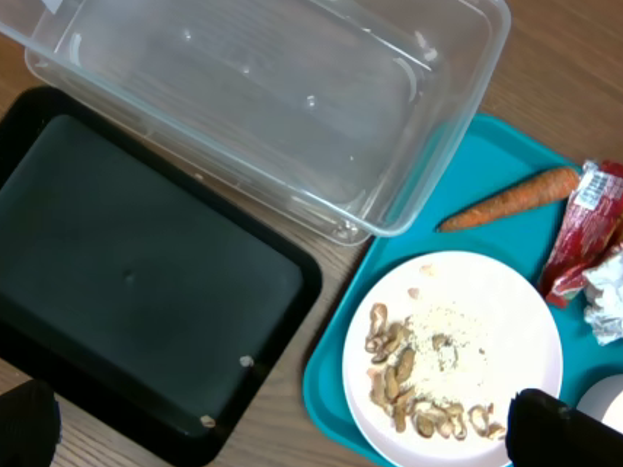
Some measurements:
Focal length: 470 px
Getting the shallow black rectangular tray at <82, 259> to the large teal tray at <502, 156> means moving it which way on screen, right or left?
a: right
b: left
a
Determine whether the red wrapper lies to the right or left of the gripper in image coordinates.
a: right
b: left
a
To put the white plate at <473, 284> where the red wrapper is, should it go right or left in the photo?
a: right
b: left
a
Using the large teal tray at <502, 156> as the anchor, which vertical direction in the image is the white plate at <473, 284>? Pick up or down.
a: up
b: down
b
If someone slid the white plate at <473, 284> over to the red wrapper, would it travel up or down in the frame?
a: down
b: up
b
